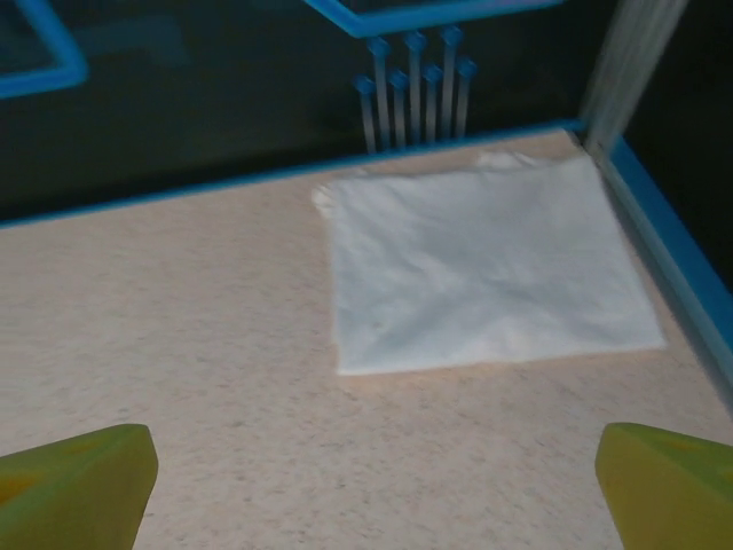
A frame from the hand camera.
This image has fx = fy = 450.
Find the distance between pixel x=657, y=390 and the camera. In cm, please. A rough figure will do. 36
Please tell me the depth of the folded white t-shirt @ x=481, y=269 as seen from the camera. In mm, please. 436
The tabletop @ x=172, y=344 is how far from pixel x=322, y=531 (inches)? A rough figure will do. 9
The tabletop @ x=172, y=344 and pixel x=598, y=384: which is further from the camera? tabletop @ x=172, y=344
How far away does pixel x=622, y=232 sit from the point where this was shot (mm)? 453
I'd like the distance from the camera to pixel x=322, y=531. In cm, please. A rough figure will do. 33
